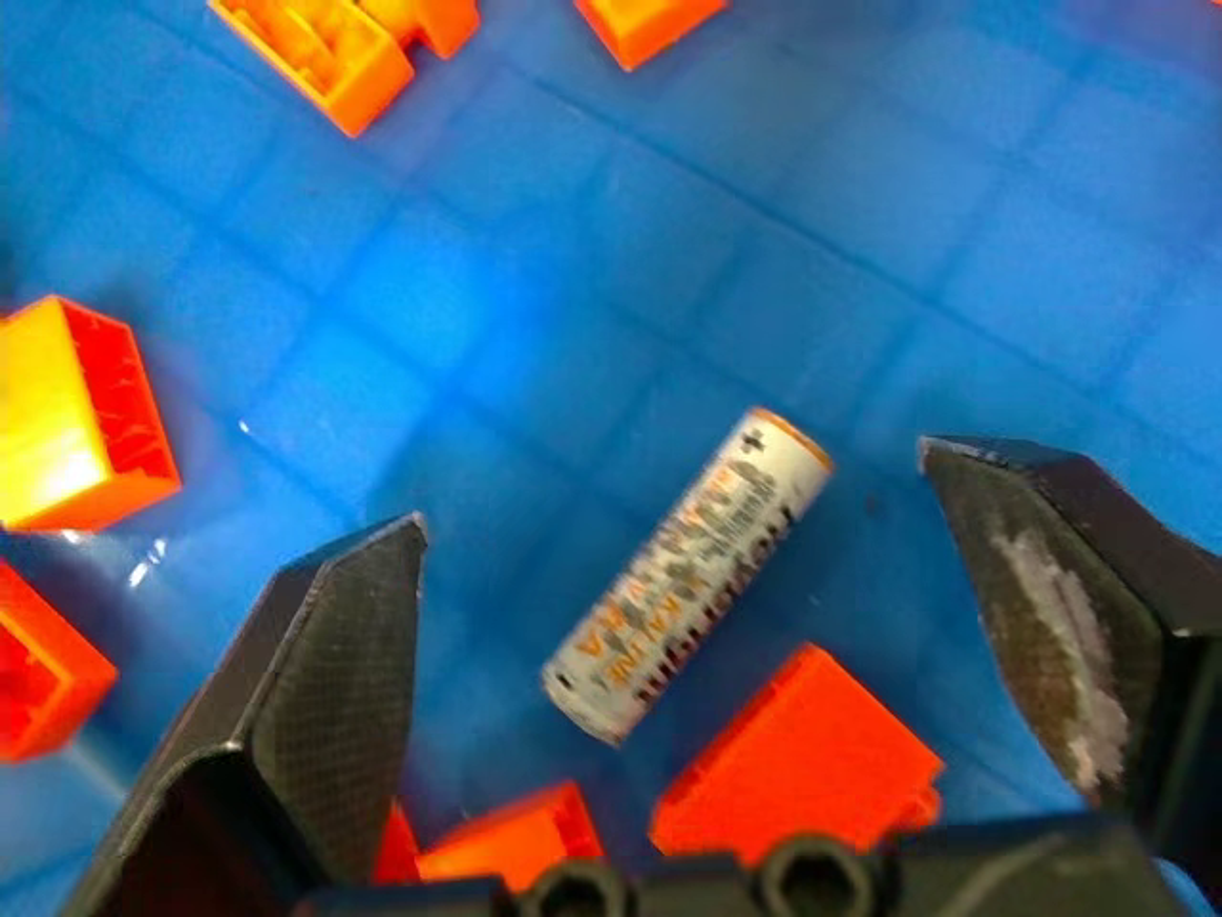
<question>I'm curious how long the battery is.
[a] 2.0 inches [b] 1.2 inches [c] 0.8 inches</question>
<answer>[a]</answer>
<question>Ignore everything else; how wide is the battery, in inches?</question>
<answer>0.6 inches</answer>
<question>What's the depth of the battery in this frame?
[a] 1.1 inches [b] 2.6 inches [c] 1.7 inches [d] 4.0 inches</question>
<answer>[d]</answer>
